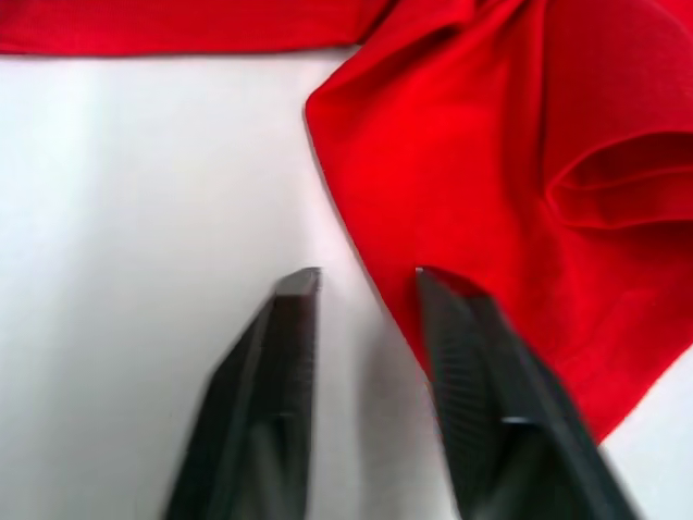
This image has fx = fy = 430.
1. Tell me the distance between the camera and the point at [630, 226]. Answer in inches. Answer in a sentence.
Measured from the camera, the point at [630, 226] is 4.2 inches away.
2. How far is the point at [342, 361] from where the picture was taken (inches)? Answer in a sentence.
From the lens, the point at [342, 361] is about 3.9 inches away.
3. Find the depth of the point at [308, 159]. Answer in inches. Answer in a sentence.
The distance between the lens and the point at [308, 159] is 4.7 inches.
4. Looking at this photo, would you say the point at [69, 300] is nearer to the camera than the point at [449, 471]?
no
5. Is the point at [198, 123] at less than 3 inches from the camera?
no
